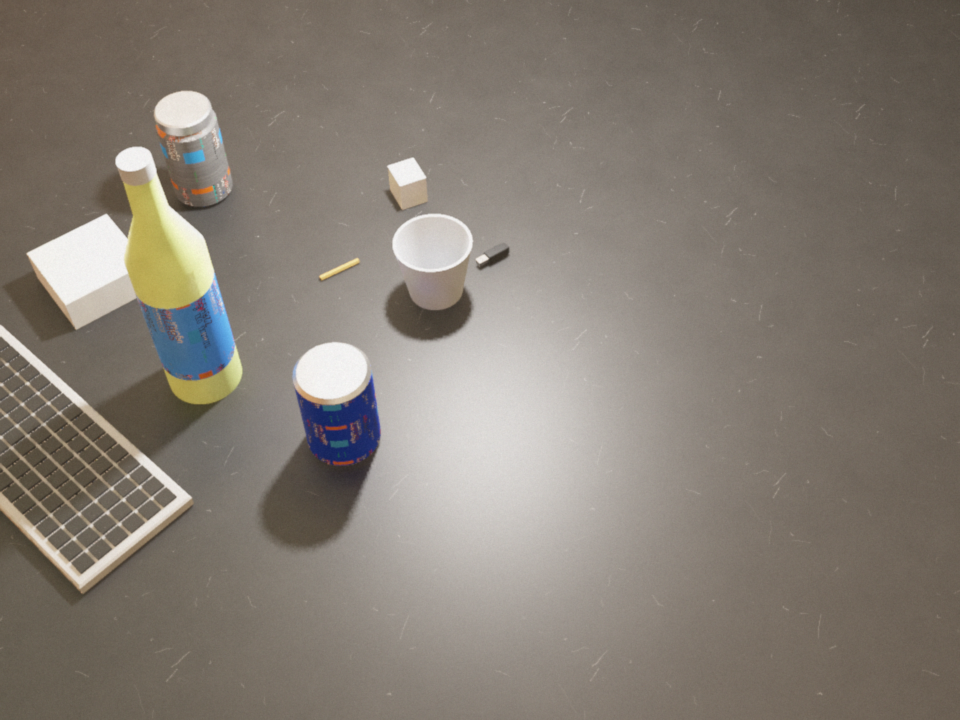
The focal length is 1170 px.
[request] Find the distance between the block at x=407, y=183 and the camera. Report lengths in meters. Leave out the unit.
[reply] 1.35
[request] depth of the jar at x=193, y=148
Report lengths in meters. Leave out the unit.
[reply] 1.32
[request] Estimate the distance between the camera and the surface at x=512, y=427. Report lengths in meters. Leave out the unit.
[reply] 1.18
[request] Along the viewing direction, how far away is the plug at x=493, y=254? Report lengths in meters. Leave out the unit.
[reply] 1.32
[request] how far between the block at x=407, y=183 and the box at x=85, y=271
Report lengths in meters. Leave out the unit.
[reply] 0.37
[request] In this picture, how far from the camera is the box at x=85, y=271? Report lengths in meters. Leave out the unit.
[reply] 1.27
